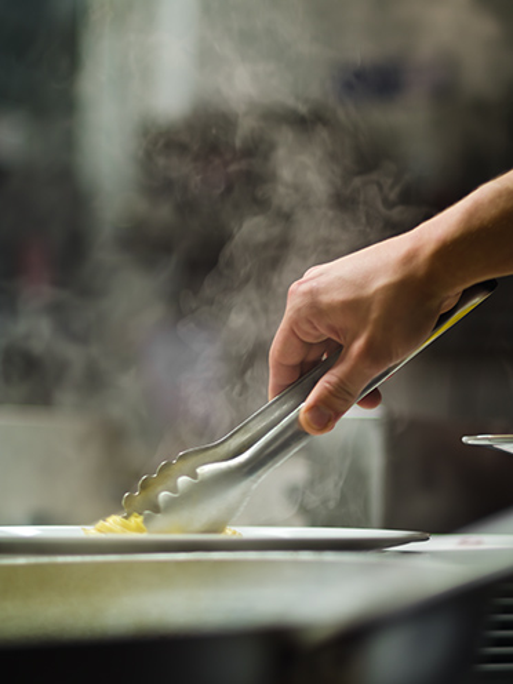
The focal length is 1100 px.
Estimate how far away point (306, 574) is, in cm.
44.9
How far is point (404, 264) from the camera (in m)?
0.65
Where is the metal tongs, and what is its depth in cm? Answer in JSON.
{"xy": [250, 451], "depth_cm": 60.4}
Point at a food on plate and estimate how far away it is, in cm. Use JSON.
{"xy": [131, 526], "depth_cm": 60.8}
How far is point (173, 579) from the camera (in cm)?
43.7
